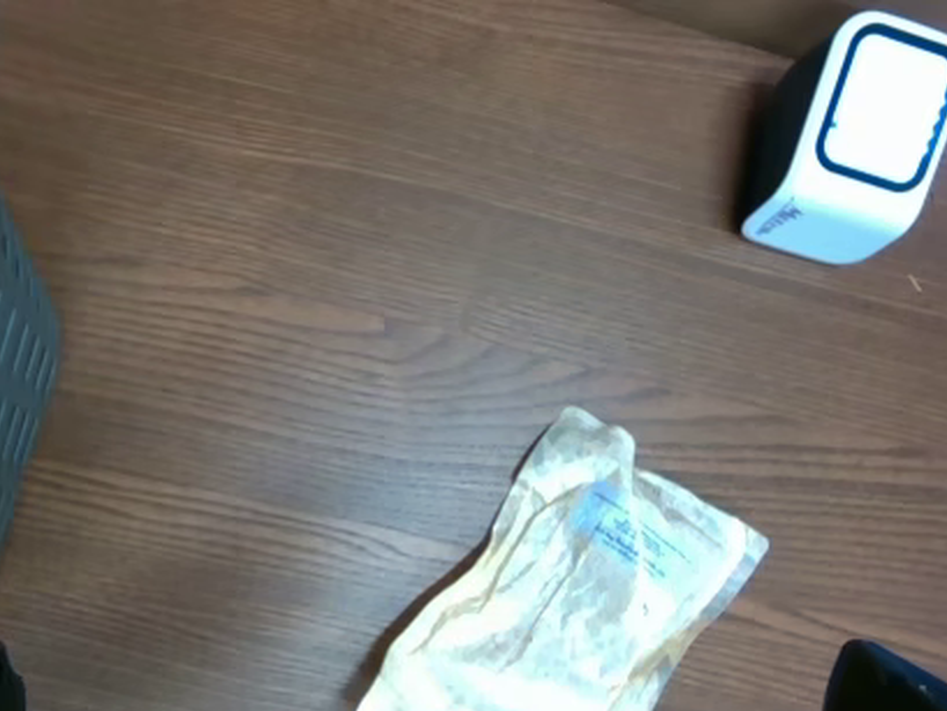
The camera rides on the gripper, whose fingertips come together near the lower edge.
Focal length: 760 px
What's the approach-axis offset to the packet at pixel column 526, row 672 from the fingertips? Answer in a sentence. I'd say 23.9 centimetres.
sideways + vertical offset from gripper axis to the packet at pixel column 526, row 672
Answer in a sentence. Move 7.6 centimetres right and 23.5 centimetres down.
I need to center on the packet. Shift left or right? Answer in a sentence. Pretty sure it's right.
